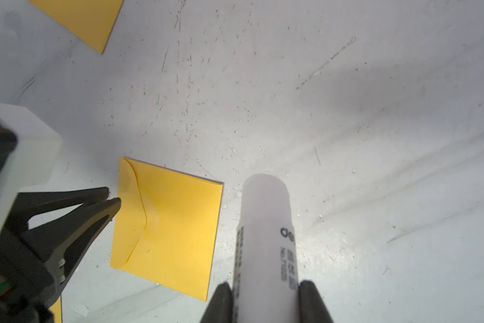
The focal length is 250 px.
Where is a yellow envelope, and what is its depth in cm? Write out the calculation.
Pixel: (168, 216)
Edges: (155, 282), (171, 170)
Apparent span = √((171 - 155)² + (282 - 170)²) = 113 px
True span ≈ 10.9 cm
Distance = focal length × true span / apparent span = 250 × 10.9 / 113 = 24.1 cm
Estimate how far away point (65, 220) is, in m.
0.172
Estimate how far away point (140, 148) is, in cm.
23.9
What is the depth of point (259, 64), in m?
0.204
